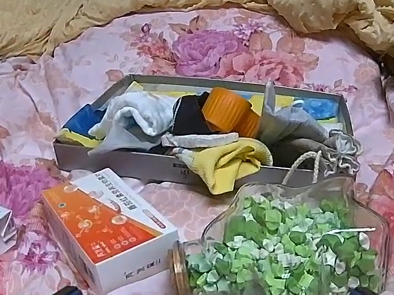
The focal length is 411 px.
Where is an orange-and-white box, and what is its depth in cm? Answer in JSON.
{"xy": [112, 228], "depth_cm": 32.4}
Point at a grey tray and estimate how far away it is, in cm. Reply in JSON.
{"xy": [122, 157], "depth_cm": 44.7}
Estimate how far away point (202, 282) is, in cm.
29.8
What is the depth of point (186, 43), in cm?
70.0
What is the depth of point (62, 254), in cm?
32.5
